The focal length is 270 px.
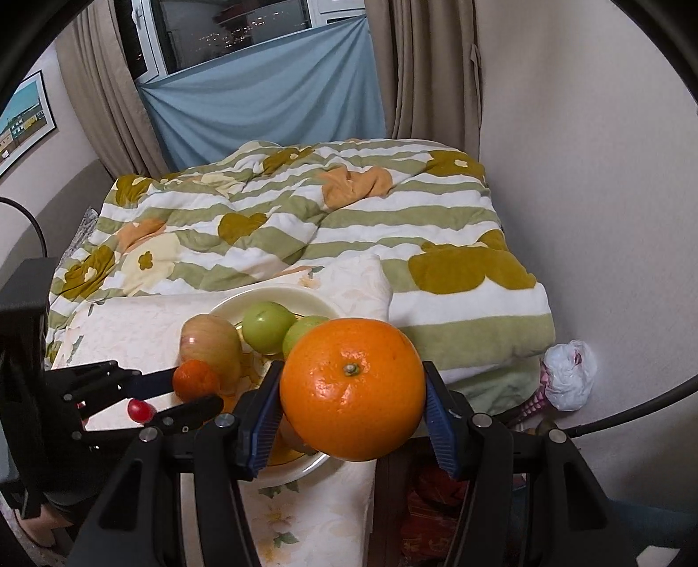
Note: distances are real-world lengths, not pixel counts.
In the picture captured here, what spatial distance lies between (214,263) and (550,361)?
33.94 inches

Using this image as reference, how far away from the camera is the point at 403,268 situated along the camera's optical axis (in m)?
0.479

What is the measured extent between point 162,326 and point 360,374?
1.145 feet

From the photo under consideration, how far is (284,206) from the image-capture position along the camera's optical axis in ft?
2.269

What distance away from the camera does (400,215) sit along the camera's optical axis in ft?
2.240

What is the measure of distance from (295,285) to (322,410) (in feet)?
0.664

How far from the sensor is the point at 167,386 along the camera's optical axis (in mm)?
157

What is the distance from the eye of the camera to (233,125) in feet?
4.037

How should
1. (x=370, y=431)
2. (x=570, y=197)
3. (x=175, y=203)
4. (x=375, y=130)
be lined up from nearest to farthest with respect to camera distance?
(x=370, y=431) → (x=570, y=197) → (x=175, y=203) → (x=375, y=130)

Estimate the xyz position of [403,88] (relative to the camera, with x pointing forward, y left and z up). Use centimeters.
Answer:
(93.8, -23.2, 84.6)

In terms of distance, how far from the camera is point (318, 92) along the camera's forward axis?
1122mm

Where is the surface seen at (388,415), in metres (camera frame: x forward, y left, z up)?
(0.082, -0.013, -0.044)

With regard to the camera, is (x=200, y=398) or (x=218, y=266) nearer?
(x=200, y=398)

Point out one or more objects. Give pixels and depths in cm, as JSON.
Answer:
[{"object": "orange", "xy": [352, 387], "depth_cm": 8.3}]

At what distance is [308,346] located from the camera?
0.319ft

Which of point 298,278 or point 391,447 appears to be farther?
point 298,278

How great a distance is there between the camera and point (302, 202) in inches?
27.38

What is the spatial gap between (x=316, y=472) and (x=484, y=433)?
176 millimetres
